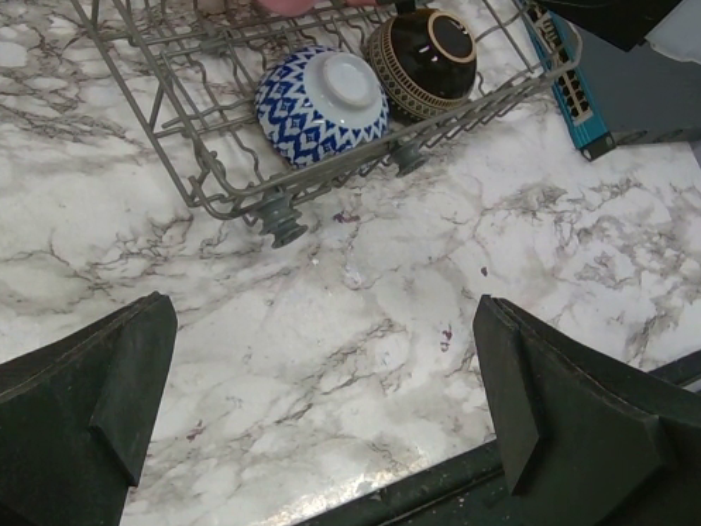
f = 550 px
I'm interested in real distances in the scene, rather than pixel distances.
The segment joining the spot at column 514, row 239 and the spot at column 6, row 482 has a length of 20.5 inches.
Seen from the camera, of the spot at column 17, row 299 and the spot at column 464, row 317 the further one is the spot at column 464, row 317.
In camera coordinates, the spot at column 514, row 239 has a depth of 21.6 inches.
